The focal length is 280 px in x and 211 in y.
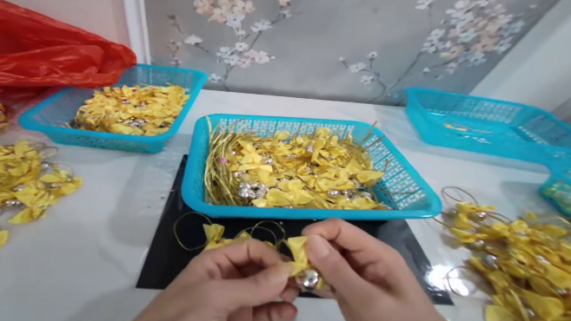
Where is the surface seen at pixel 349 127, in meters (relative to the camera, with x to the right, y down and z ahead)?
(0.100, -0.072, 0.455)

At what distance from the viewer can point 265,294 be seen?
20.4cm

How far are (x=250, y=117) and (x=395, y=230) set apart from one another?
0.263 metres

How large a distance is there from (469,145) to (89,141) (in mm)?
648

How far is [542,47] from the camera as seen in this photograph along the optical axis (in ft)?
1.887

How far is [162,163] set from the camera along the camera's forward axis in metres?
0.383

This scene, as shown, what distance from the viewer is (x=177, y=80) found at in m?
0.511

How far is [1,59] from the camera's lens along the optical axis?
0.264 metres

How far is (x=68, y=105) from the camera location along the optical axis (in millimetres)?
395

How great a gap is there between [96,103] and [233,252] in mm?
396

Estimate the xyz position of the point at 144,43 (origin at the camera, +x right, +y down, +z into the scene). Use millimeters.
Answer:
(-272, -295, 458)

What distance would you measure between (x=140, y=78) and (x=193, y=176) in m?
0.371

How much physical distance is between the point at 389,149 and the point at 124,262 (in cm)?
36.3

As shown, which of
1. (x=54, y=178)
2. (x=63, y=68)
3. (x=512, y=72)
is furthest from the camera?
(x=512, y=72)

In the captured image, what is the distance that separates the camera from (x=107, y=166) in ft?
1.167

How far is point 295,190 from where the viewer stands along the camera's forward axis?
0.356 m

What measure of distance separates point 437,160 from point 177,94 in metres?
0.474

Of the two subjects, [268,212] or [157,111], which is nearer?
[268,212]

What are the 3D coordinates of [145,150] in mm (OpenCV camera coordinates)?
(-199, -17, 372)

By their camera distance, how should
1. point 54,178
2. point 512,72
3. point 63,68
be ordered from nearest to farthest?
point 54,178, point 63,68, point 512,72

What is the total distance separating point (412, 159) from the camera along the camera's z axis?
0.499 m

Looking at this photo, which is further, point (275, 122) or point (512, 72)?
point (512, 72)
